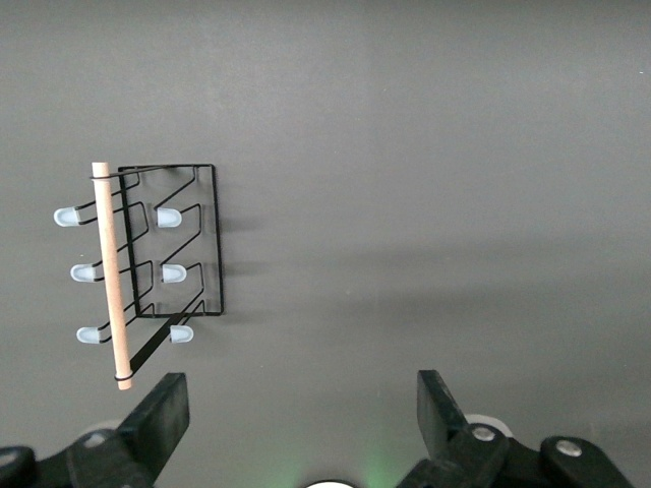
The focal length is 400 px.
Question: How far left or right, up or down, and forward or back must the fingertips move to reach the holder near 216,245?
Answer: Left: 156 mm / up: 30 mm / forward: 421 mm

